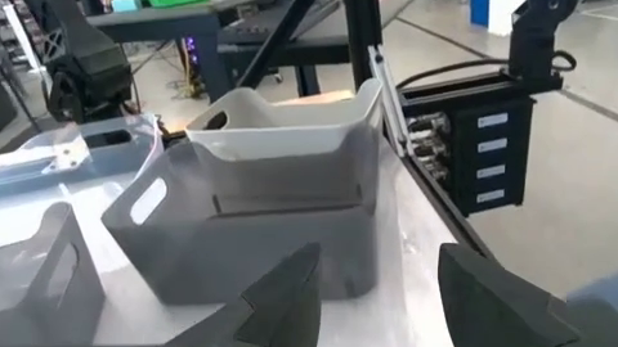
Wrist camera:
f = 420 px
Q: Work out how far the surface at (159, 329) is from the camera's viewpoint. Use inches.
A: 12.4 in
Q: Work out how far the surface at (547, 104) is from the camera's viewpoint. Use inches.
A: 94.6 in
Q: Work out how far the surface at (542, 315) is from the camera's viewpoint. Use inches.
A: 2.5 in
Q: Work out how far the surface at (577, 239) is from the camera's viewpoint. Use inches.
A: 54.0 in
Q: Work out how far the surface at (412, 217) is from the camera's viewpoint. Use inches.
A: 14.9 in
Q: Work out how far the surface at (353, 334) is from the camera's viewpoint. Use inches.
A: 10.9 in
